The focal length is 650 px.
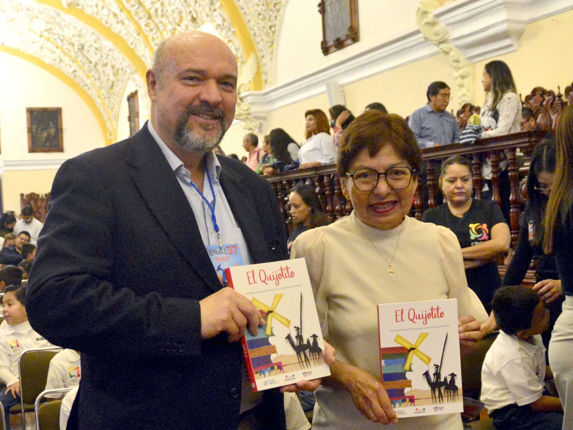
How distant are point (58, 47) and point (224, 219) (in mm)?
21697

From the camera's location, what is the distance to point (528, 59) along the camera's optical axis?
279 inches

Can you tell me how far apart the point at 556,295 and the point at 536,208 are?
46cm

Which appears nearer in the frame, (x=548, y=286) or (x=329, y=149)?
(x=548, y=286)

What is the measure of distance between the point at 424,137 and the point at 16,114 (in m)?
19.8

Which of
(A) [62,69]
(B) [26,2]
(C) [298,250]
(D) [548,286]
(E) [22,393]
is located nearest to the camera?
(C) [298,250]

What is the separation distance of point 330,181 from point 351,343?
5342 mm

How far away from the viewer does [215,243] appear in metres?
1.79

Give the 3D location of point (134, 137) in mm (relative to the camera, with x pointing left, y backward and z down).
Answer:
(427, -1824, -217)

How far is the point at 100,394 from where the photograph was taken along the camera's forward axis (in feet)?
5.35

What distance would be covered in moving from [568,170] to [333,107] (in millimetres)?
5410

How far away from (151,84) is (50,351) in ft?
10.3

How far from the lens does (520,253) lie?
303cm

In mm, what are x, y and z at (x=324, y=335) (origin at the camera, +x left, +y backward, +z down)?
(-113, -1950, 362)

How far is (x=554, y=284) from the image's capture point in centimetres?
316

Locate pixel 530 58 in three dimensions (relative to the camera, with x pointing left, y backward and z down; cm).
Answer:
(-265, -706, -170)

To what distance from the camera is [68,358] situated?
406 centimetres

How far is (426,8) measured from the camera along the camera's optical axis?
26.3 feet

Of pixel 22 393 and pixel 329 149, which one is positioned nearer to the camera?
pixel 22 393

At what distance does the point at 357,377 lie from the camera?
176cm

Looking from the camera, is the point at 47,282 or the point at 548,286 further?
the point at 548,286

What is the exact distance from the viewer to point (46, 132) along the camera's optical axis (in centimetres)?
2297

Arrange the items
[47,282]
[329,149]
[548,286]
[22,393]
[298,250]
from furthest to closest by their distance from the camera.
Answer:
[329,149] > [22,393] > [548,286] > [298,250] > [47,282]
